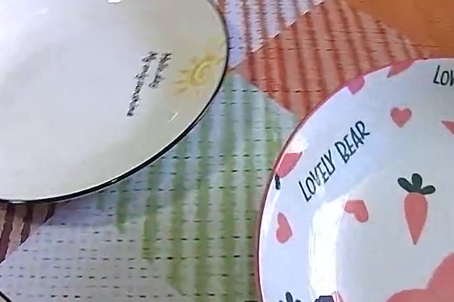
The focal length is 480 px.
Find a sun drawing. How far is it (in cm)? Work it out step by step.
Position in the image: (203, 72)
Endpoints: (180, 93), (225, 51)
Size in pixels = √((225 − 180)² + (93 − 51)²) = 62 px
Physical size ≈ 3.7 cm
Distance = focal length × physical size ÷ size in pixels = 480 × 3.7 ÷ 62 = 28.6 cm
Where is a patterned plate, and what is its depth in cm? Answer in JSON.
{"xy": [451, 199], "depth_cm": 20.9}
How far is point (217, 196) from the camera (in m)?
0.259
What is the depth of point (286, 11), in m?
0.345
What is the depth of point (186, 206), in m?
0.253
